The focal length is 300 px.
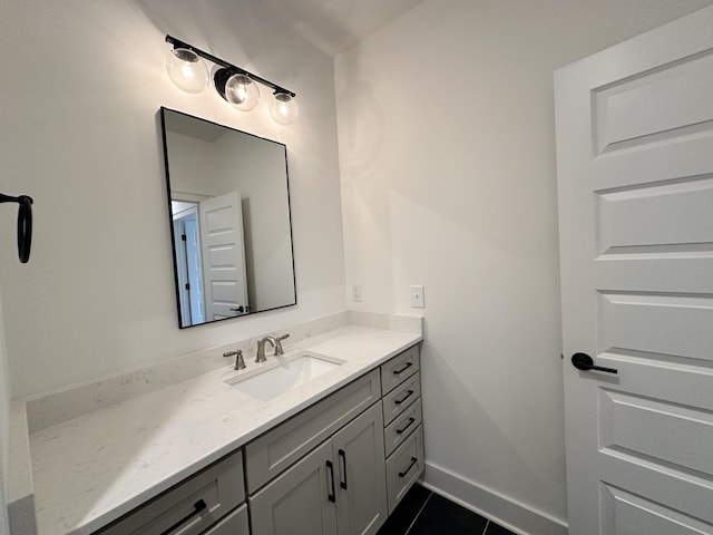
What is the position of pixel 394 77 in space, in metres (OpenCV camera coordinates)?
(0.22, -1.10, 1.74)

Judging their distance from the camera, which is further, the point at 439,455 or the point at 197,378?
the point at 439,455

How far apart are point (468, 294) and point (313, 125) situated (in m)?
1.36

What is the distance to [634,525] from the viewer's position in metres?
1.09

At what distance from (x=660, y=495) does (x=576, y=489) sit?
263 mm

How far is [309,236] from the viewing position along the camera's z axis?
1830mm

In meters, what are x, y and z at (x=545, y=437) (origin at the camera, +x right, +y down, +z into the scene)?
(0.88, 0.79, 1.39)

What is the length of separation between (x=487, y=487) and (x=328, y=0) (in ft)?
8.78

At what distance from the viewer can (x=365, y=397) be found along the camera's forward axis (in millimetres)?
1327

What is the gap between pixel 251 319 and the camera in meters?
1.52

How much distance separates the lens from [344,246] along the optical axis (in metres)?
2.05

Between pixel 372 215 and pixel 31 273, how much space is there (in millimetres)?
1511

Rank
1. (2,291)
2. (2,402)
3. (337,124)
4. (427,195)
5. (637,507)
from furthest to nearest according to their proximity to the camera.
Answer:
(337,124) > (427,195) > (637,507) > (2,291) > (2,402)

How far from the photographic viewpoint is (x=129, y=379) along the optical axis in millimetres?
1104

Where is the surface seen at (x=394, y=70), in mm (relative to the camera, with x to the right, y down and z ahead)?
(222, -1137, 1732)

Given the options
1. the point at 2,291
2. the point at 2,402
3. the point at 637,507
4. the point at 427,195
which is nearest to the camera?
the point at 2,402

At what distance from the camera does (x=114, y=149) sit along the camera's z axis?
3.61 ft

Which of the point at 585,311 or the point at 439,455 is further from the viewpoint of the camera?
the point at 439,455

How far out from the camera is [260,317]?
1562 mm

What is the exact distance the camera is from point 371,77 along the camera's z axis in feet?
6.00

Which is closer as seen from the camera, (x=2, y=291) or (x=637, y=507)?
(x=2, y=291)

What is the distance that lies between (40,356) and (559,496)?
2.12 m

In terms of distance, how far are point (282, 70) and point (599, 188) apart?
1.65m
